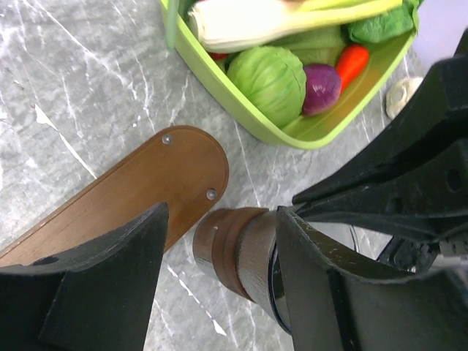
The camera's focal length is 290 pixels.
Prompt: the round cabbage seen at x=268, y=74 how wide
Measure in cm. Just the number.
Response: 8.6

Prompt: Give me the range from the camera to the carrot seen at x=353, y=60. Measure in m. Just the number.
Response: 0.425

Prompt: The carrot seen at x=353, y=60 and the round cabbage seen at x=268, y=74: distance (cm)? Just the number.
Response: 21.1

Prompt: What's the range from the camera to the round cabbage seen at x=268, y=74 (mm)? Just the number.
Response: 290

